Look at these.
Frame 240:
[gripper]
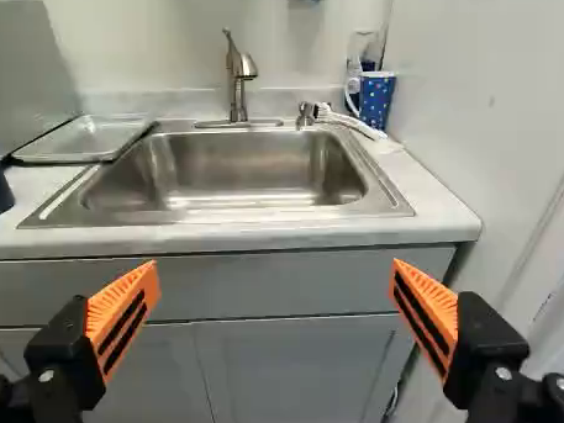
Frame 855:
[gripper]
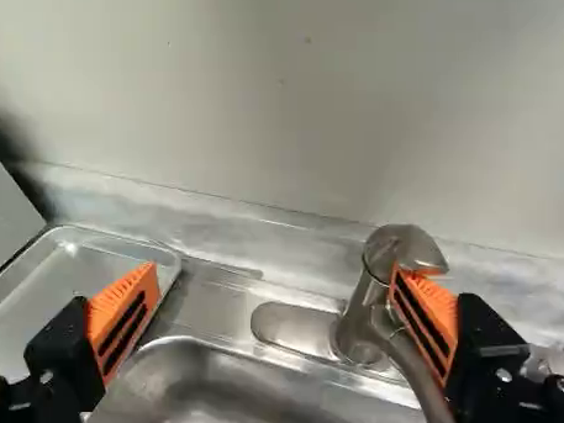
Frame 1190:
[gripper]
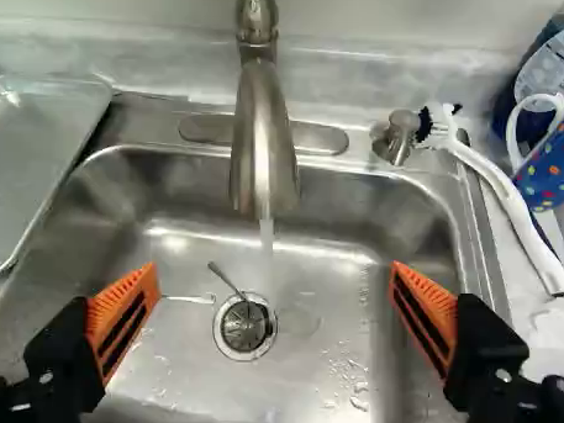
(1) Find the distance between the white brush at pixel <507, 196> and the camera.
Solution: ~37.0 cm
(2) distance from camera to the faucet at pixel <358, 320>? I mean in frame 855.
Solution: ~28.5 cm
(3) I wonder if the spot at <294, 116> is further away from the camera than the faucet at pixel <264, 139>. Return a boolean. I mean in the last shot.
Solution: true
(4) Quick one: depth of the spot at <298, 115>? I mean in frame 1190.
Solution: ~44.5 cm
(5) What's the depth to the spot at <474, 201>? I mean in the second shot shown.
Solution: ~30.4 cm
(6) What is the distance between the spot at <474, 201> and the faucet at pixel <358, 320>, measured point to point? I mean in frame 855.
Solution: ~16.9 cm
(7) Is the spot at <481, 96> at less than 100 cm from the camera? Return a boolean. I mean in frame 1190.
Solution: true
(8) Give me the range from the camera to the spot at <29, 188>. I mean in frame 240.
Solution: ~51.4 cm
